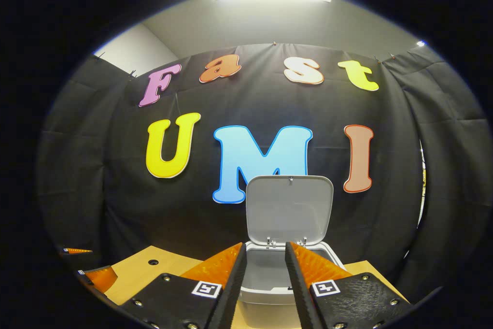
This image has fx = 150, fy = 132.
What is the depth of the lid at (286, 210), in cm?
32.3
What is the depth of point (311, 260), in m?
0.10
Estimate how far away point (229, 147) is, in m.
0.49
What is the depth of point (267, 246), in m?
0.34
